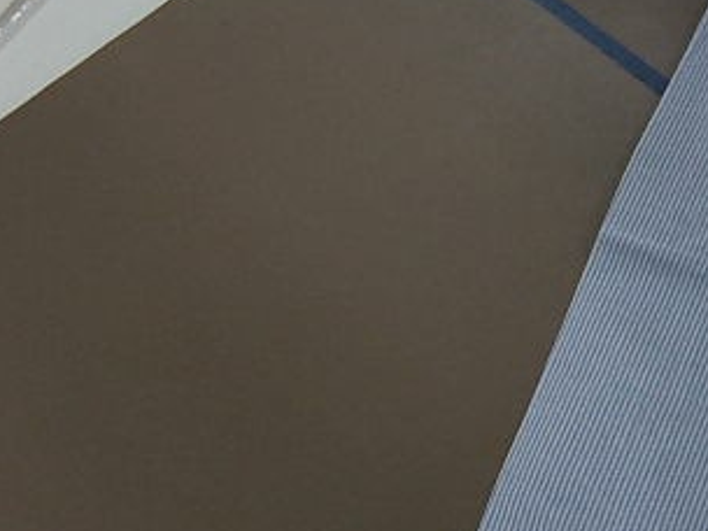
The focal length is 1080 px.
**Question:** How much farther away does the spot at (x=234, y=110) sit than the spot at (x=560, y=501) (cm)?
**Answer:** 13.4 centimetres.

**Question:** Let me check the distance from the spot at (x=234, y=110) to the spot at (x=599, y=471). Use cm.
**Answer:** 27.3 centimetres.

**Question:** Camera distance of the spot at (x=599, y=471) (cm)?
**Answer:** 45.5 centimetres.

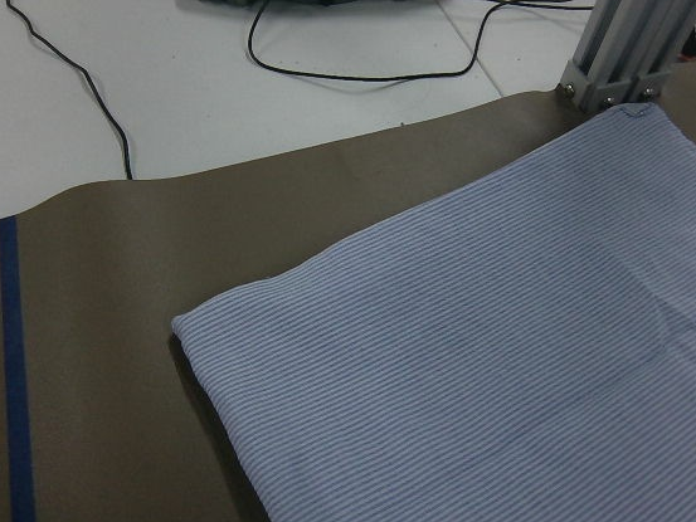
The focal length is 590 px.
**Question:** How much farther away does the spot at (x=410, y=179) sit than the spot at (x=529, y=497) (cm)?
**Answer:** 10.5 centimetres.

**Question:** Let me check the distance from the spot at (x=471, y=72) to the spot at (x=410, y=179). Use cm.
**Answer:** 27.0 centimetres.

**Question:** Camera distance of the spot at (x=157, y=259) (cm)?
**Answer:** 32.9 centimetres.

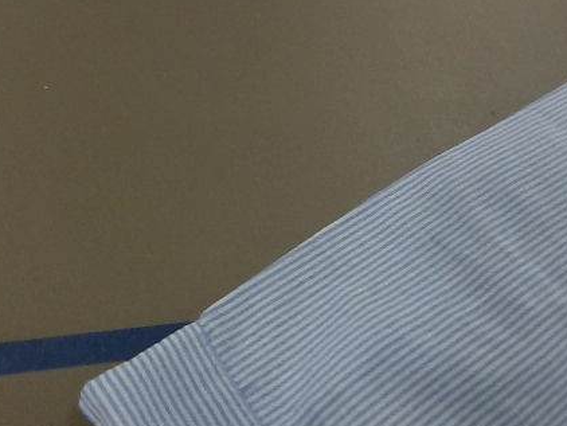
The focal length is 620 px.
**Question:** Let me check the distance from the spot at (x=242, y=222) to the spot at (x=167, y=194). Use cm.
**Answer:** 2.8 centimetres.

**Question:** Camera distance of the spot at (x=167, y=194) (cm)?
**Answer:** 21.6 centimetres.

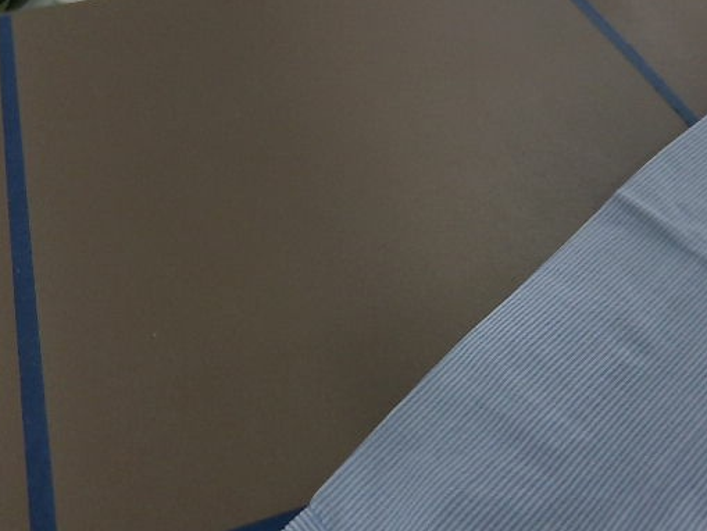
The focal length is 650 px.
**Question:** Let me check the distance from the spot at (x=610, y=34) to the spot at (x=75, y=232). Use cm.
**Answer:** 36.6 centimetres.

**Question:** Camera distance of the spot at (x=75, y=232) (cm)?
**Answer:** 33.2 centimetres.

